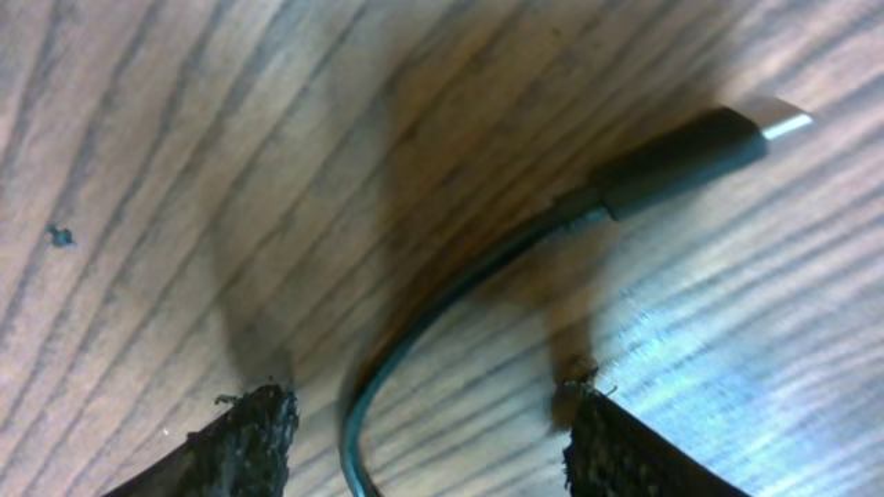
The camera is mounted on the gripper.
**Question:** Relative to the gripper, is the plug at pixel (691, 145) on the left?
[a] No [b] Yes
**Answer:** a

